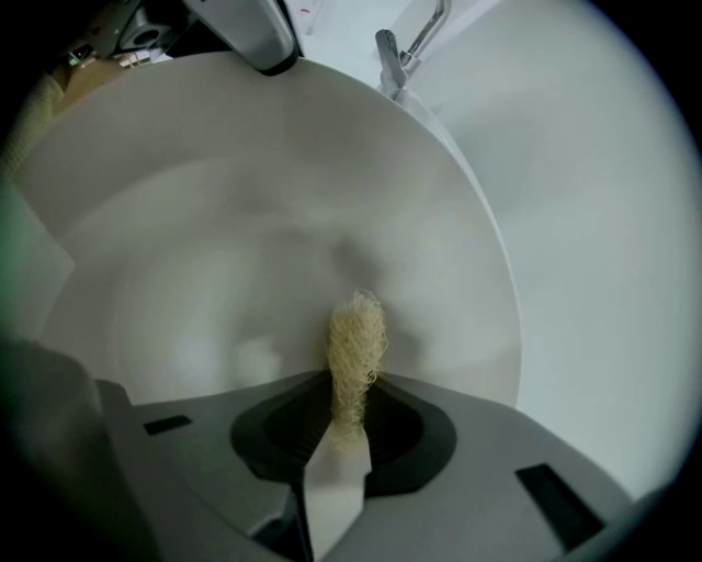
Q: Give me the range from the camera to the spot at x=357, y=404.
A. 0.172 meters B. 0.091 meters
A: B
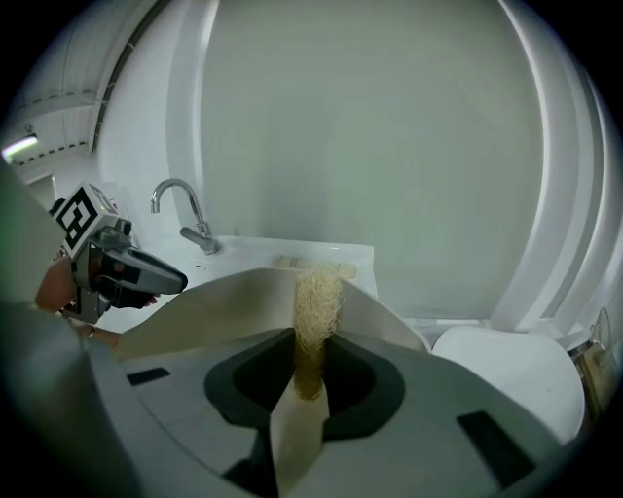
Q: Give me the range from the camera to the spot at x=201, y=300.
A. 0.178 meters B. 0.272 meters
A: A
